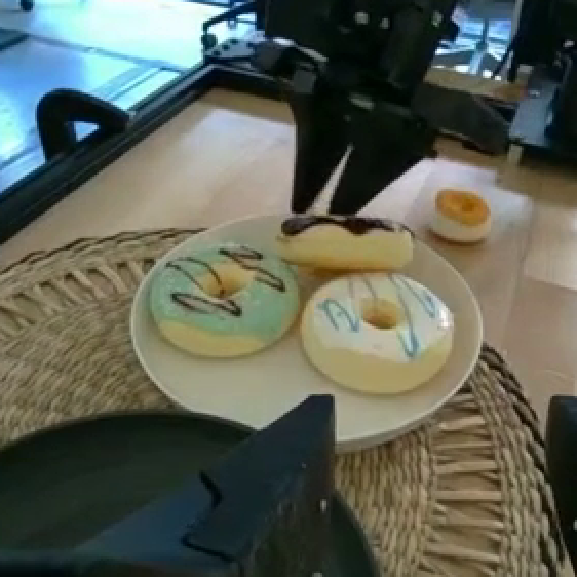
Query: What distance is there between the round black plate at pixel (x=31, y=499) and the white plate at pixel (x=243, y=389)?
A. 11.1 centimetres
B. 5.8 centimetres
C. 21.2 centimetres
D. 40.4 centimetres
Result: A
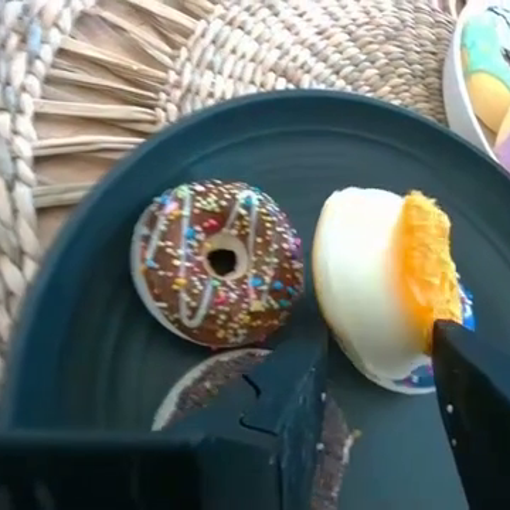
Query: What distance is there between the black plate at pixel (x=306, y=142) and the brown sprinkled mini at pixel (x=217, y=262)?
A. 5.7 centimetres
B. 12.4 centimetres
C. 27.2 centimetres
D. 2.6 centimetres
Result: A
